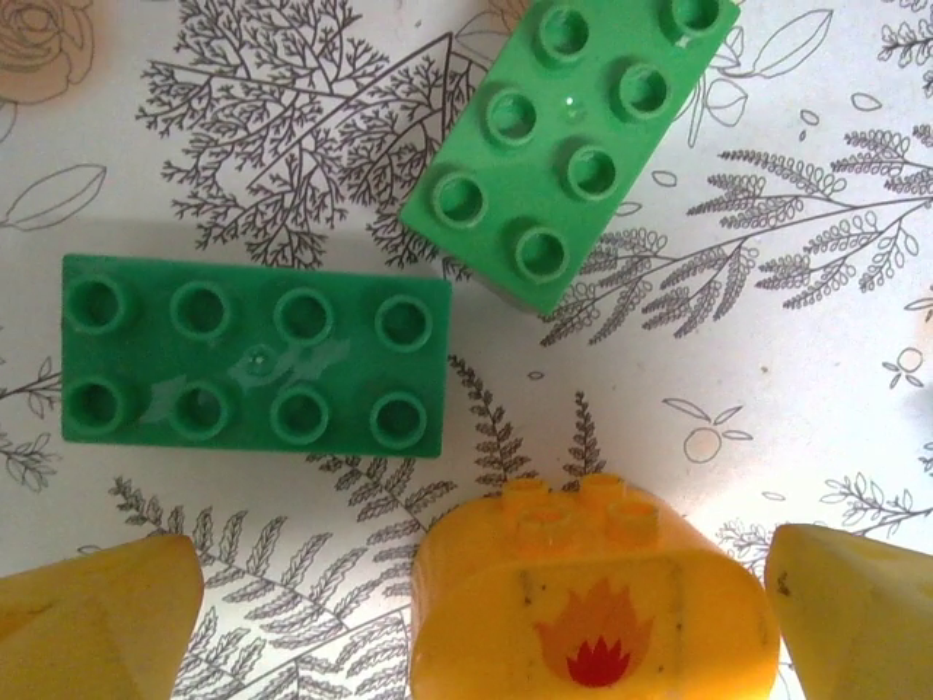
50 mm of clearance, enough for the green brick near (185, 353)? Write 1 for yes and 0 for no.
1
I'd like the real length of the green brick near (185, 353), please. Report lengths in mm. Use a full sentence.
The span of the green brick near (185, 353) along its longest direction is 62 mm.
